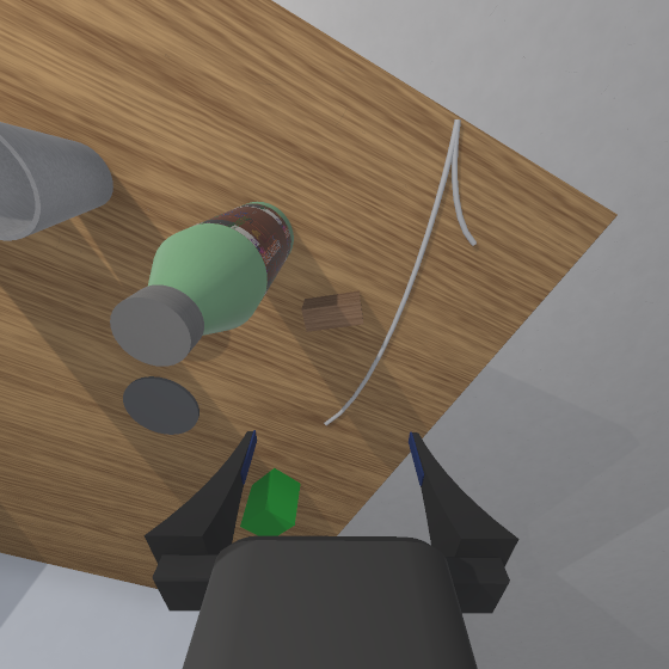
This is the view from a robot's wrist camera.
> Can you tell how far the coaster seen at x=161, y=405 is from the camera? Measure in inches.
approximately 14.6 inches
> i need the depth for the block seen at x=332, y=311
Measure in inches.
approximately 11.0 inches
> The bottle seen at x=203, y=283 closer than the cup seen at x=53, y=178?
yes
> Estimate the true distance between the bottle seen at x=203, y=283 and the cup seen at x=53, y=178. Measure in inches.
approximately 6.1 inches
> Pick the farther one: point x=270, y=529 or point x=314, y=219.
point x=270, y=529
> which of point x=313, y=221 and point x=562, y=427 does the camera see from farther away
point x=562, y=427
